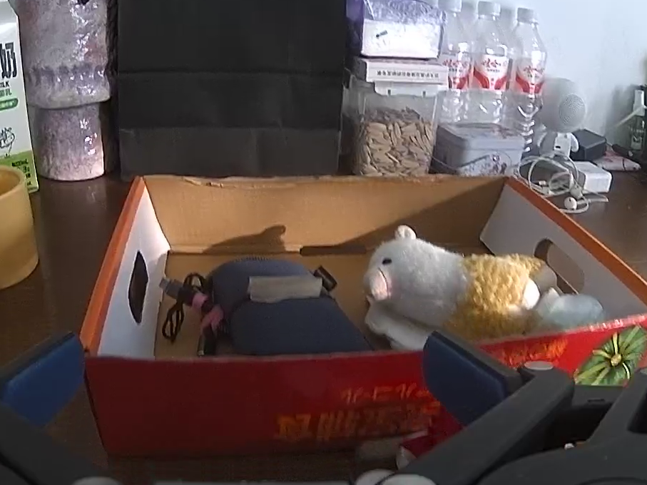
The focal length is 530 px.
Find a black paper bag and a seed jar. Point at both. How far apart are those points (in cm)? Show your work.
Black paper bag: pixel (232, 35), depth ≈ 56.5 cm
Seed jar: pixel (389, 124), depth ≈ 60.2 cm
Difference in the image plane ≈ 20.3 cm
Depth difference = 60.2 - 56.5 = 3.7 cm
Total distance = √(difference in the image plane² + depth difference²) = √(20.3² + 3.7²) = 20.6 cm
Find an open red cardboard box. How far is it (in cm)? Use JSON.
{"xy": [329, 406], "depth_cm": 23.6}
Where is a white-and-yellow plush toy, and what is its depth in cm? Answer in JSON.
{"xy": [457, 288], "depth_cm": 30.3}
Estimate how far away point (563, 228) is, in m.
0.359
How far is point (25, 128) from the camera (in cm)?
54.8
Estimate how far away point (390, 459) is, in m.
0.247
